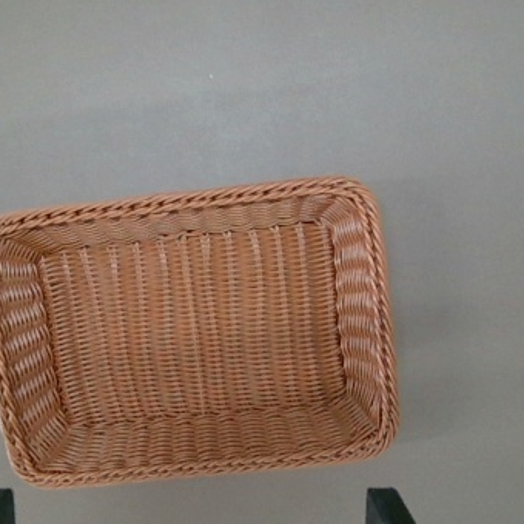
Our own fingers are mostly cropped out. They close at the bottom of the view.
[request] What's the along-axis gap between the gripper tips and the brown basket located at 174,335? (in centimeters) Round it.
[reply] 40
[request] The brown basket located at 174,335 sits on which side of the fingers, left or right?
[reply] left
